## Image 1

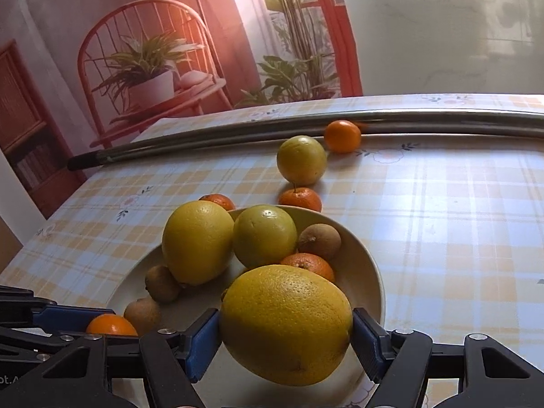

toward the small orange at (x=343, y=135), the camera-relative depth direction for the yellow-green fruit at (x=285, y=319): farther
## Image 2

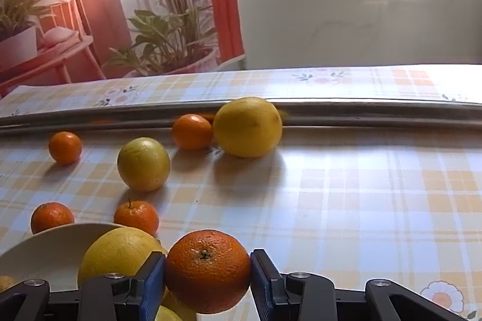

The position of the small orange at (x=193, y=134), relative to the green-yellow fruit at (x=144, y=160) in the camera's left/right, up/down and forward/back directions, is 3.9 cm to the right, 2.6 cm up and 4.2 cm forward.
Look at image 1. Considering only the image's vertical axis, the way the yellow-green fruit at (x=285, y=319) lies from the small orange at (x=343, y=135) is down.
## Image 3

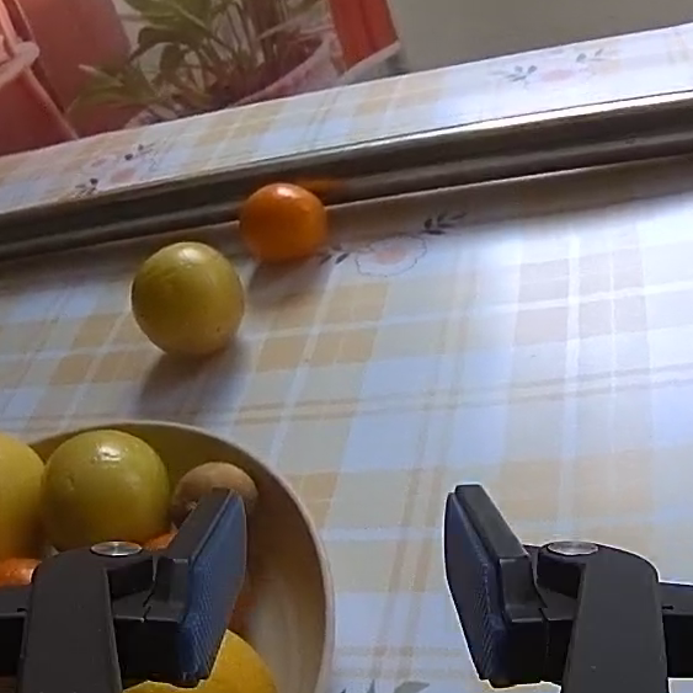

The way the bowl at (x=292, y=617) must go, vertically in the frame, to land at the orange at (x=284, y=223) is up.
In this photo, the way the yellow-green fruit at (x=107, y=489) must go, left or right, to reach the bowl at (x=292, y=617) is right.
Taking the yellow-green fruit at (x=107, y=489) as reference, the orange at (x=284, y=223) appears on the right side in the photo.
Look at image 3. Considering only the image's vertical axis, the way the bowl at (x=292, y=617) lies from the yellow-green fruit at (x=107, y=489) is down.
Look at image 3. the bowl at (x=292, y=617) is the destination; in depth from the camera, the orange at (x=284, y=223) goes closer
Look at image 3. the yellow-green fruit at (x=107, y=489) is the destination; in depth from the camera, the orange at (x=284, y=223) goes closer
